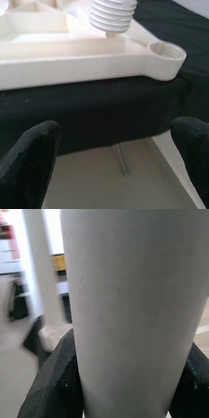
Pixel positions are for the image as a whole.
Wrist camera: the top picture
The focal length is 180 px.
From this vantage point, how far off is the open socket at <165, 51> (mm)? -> about 250 millimeters
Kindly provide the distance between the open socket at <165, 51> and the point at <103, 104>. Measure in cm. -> about 11.8 centimeters
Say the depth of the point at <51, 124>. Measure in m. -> about 0.092 meters
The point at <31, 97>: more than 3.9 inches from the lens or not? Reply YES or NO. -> YES
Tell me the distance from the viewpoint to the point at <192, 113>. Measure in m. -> about 0.322 meters
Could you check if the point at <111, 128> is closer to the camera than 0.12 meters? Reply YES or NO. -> NO
